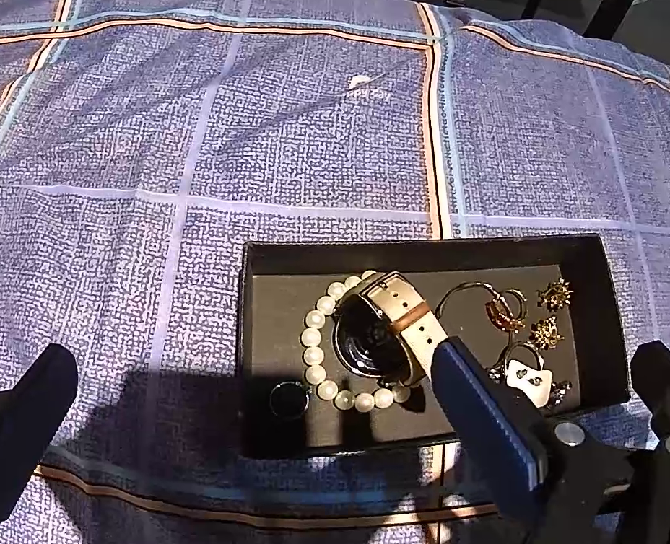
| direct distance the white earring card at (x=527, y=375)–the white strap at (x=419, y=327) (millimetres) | 99 |
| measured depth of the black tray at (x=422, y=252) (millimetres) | 215 |
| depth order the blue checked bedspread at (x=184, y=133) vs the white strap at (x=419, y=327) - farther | blue checked bedspread |
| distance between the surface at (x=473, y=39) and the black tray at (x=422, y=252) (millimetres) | 193 |
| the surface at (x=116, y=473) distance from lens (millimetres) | 178 |
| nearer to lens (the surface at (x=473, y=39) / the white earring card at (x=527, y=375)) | white earring card at (x=527, y=375) |
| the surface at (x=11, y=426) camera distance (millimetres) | 68 |
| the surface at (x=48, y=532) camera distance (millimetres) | 158 |
